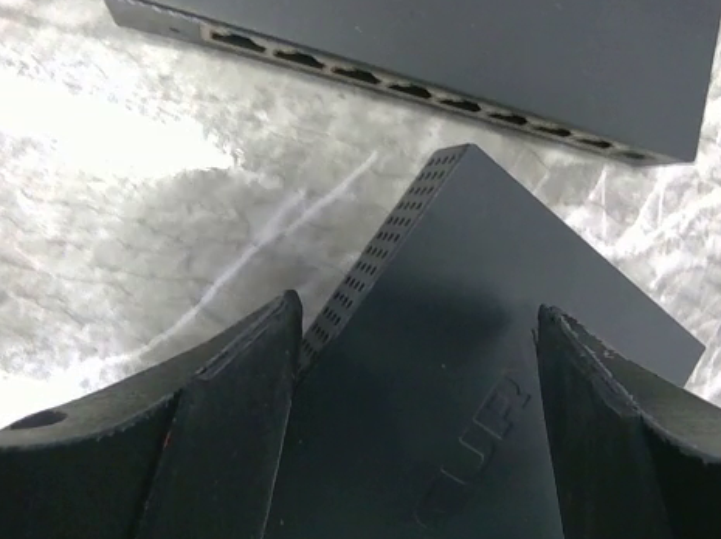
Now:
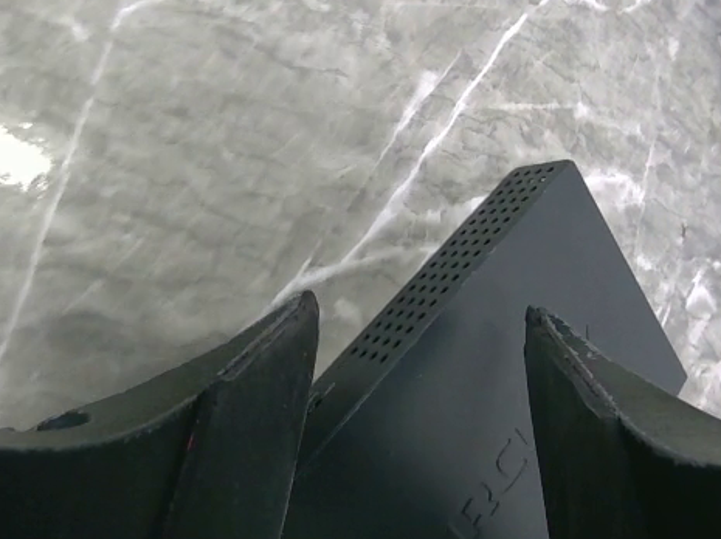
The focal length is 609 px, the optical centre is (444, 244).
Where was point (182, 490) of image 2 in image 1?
on the gripper
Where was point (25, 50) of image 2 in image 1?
out of view
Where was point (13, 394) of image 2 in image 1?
out of view
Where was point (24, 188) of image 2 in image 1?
out of view
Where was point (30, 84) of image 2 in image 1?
out of view
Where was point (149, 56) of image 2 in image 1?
out of view
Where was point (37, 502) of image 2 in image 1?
on the gripper
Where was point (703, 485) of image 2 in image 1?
on the gripper
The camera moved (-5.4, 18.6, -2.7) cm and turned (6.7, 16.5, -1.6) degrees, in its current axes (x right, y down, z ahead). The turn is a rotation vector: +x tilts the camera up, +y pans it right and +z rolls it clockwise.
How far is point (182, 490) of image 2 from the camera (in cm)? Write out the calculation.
Same point in image 1: it moves with the camera, so can't triangulate
Depth by eye ≈ 7.5 cm
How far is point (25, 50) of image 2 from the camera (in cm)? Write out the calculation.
Same point in image 1: out of view, so can't triangulate
Depth by eye ≈ 12.3 cm
